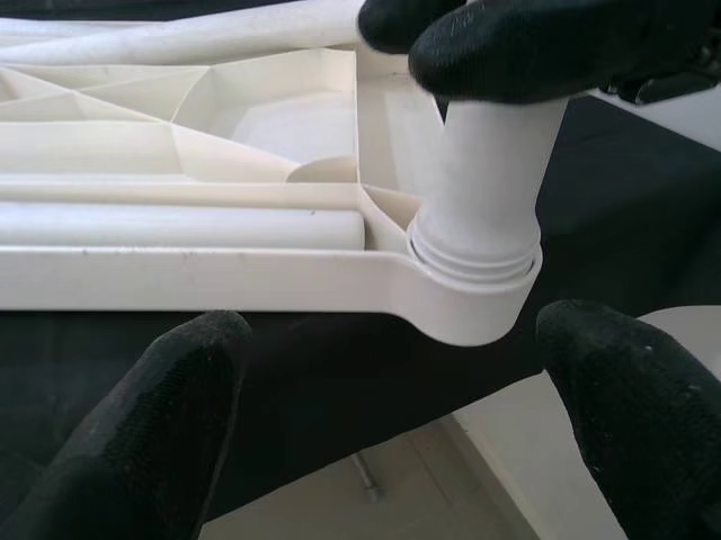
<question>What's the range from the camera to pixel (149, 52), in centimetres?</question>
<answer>38.9 cm</answer>
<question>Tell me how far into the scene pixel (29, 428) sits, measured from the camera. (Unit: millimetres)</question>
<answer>192 mm</answer>
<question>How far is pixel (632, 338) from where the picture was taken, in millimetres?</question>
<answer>75 mm</answer>
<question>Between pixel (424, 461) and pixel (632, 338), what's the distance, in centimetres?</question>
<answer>89.9 cm</answer>
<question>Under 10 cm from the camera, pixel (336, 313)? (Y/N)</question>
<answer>N</answer>
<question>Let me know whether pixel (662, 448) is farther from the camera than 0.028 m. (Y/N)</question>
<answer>Y</answer>
